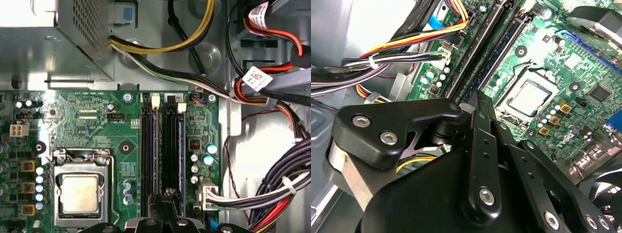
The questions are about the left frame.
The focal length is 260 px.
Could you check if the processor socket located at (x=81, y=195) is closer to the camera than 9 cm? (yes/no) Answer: no
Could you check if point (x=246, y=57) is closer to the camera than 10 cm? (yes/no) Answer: no
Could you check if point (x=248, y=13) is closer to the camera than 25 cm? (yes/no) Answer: yes
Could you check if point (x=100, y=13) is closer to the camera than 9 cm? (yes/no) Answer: no
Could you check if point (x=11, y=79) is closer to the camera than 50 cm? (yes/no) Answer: yes
